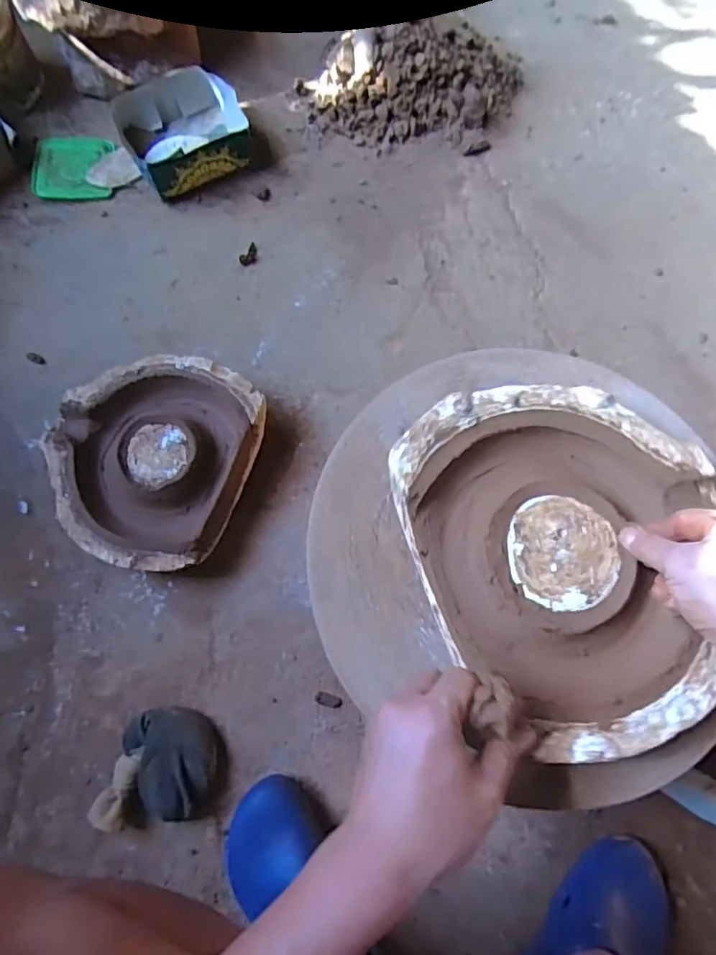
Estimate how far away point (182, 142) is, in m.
0.943
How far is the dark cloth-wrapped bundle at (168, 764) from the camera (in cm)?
67.9
